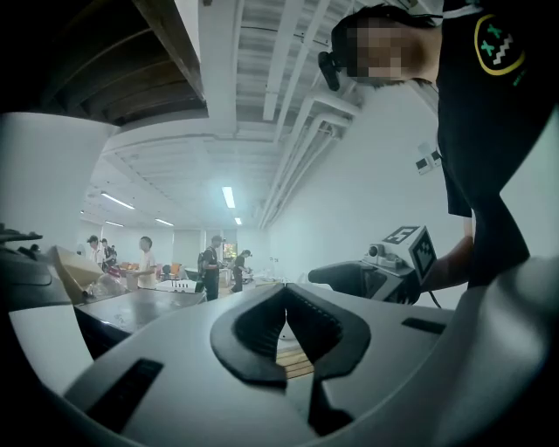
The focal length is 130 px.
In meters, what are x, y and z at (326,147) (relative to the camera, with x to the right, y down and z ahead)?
(0.590, -0.966, 1.554)

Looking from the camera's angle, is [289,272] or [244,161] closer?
[244,161]

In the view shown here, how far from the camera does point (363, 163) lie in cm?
102.4

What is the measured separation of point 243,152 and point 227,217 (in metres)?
3.212

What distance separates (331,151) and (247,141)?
1.008 meters

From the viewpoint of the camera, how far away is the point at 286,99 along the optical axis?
2.938ft

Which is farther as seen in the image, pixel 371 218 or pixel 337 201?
pixel 337 201

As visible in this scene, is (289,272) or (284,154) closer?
(284,154)

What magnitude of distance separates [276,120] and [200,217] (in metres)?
4.689

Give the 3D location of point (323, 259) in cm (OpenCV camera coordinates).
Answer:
(59.2, 54.2, 175.9)

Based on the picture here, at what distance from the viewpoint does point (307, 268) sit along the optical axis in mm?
2233

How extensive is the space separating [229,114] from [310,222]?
1.832 meters

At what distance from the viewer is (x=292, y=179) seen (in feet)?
7.475

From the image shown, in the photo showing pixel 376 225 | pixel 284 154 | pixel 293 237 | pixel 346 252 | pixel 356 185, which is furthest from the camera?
pixel 293 237

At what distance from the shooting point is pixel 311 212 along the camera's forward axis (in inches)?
83.02

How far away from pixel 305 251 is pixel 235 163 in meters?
2.001

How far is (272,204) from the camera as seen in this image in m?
3.334

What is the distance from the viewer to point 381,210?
902mm

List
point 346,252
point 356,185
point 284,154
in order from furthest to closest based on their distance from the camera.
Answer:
point 284,154 → point 346,252 → point 356,185

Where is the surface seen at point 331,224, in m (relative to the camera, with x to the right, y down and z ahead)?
(0.631, 0.046, 1.597)

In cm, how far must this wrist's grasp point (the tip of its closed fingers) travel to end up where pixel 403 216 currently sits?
103.4

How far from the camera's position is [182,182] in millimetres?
2441

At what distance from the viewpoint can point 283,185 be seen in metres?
2.334

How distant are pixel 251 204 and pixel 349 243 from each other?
10.576ft

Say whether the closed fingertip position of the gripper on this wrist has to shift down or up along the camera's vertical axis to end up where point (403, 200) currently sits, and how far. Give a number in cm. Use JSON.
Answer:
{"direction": "up", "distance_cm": 19.8}

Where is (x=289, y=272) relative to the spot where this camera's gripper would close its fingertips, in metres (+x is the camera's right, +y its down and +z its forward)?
(0.202, 1.277, 3.133)

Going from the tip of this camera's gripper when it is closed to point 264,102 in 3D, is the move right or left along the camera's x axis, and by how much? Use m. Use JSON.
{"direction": "left", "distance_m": 0.192}
